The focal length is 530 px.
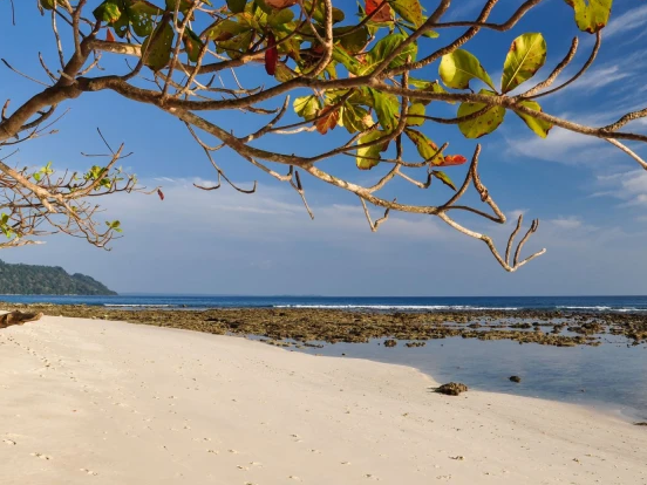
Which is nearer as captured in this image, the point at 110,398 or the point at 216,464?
the point at 216,464

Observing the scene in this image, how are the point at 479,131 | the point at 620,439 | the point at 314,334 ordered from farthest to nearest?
the point at 314,334, the point at 620,439, the point at 479,131

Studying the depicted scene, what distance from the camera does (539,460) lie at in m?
4.88

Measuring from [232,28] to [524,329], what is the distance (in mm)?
22329

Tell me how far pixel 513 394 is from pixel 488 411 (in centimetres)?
200

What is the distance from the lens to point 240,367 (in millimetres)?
8309

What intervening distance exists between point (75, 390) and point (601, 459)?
5.09 meters

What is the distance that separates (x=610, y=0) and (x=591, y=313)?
38.7 m

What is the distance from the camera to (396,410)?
621 centimetres

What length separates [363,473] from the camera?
3.69 metres

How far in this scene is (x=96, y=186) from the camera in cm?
343

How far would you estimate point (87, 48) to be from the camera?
66.7 inches

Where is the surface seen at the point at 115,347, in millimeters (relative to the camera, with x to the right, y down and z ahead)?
(-3396, 1713, 8660)

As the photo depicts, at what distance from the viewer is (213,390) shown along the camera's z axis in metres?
5.89

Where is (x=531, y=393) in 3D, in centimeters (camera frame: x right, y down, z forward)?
(353, 256, 901)

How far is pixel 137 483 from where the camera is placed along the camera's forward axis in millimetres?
2919

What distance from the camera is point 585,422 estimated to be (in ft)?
23.4

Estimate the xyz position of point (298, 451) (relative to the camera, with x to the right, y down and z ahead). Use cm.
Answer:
(-19, 157, 398)

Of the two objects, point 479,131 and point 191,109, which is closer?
point 479,131

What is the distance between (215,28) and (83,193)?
7.27 ft

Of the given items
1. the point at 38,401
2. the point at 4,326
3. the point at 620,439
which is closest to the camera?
the point at 4,326

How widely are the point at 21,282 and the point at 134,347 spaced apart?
225ft

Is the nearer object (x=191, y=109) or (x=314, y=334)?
(x=191, y=109)
